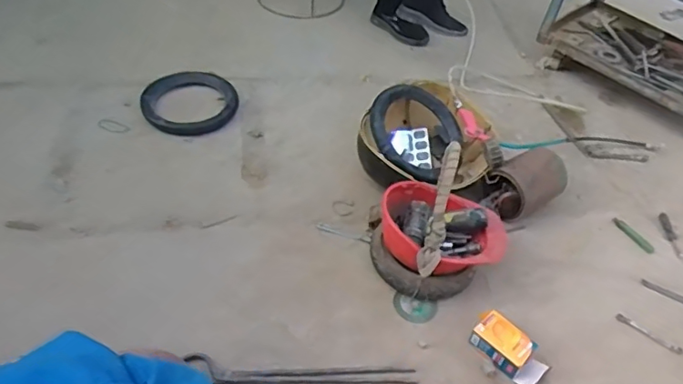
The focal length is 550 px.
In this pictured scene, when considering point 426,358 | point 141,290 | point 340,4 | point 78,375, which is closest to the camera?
point 78,375

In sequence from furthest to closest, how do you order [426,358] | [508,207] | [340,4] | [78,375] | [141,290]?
[340,4] > [508,207] > [141,290] > [426,358] > [78,375]

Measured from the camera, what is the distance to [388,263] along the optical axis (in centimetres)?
122.8

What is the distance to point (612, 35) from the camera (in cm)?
191.8

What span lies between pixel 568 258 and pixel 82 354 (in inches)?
46.22

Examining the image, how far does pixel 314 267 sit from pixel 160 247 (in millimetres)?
360

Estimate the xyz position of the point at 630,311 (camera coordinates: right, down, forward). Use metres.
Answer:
(0.639, 0.265, 1.218)

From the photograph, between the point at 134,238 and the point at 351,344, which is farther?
the point at 134,238

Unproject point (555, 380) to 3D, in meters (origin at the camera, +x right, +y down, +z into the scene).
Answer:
(0.405, 0.358, 1.045)

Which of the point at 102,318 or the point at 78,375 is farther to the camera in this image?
the point at 102,318

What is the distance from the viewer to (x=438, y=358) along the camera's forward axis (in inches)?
43.99

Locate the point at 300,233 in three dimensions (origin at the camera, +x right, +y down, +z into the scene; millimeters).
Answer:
(-97, 99, 1316)

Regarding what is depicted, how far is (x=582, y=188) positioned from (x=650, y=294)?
0.394 meters

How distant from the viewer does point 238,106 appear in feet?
5.336

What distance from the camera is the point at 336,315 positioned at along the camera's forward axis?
1180mm

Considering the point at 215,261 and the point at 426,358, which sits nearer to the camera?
the point at 426,358

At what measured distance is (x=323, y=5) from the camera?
2089 mm

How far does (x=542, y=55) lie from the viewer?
1901 millimetres

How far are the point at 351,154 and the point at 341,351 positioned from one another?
1.763 feet

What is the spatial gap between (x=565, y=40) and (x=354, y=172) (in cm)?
98.0

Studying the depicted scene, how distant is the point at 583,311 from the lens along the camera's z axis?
1.213m

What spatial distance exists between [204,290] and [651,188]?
1250 millimetres

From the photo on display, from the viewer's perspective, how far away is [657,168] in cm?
160.7
